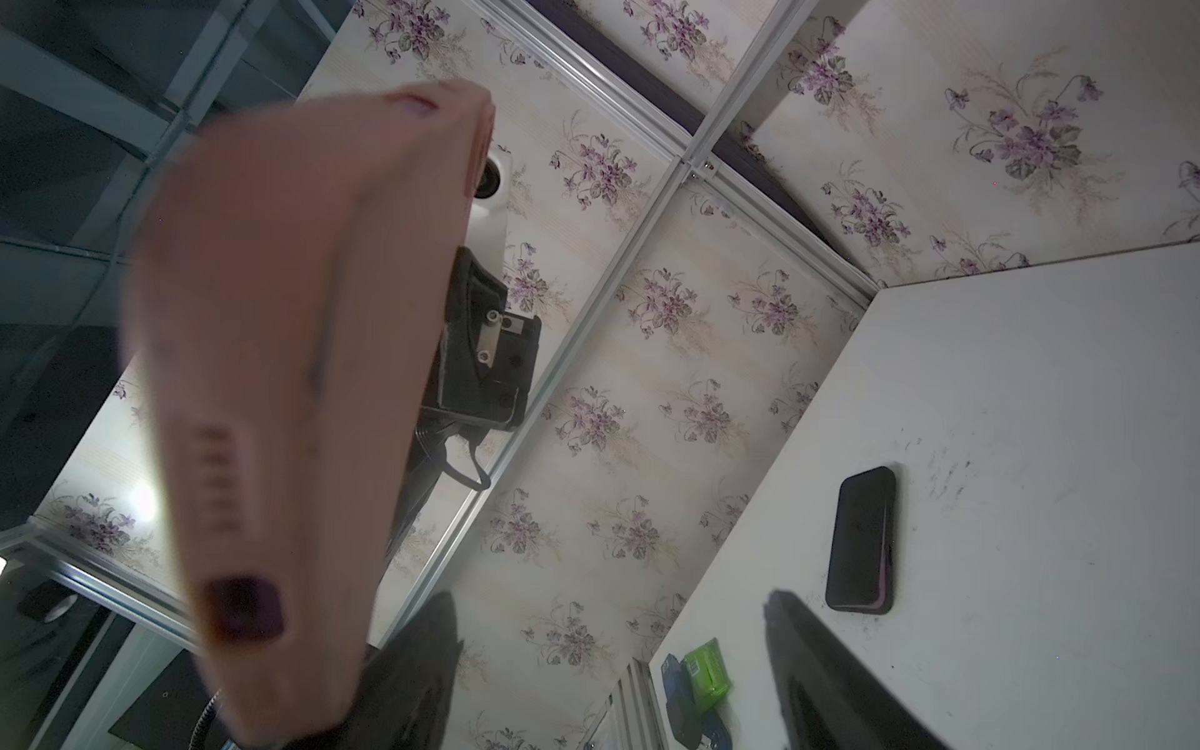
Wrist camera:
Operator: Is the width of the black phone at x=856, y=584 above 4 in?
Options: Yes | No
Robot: No
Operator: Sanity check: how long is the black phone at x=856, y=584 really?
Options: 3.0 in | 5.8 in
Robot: 5.8 in
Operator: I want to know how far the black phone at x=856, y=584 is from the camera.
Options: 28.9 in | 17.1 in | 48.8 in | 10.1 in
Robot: 17.1 in
